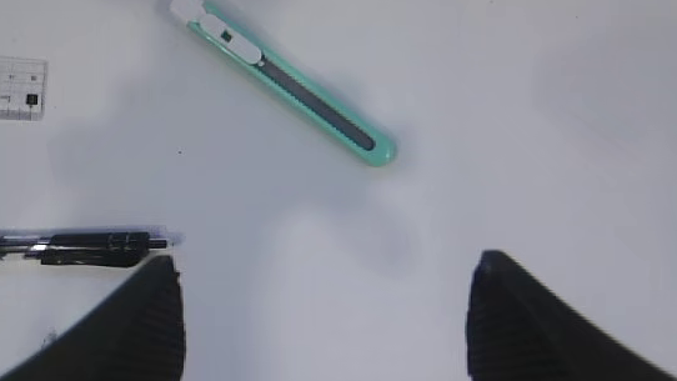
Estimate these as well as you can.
The gripper's remaining advance to be level with the green utility knife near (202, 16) is 19 cm.
The gripper's remaining advance to be level with the pen near (119, 250) is 14 cm.
The sideways correction needed to align the end effector with the green utility knife is 5 cm to the left.
To grasp the pen near (119, 250), the jaws have to slide left.
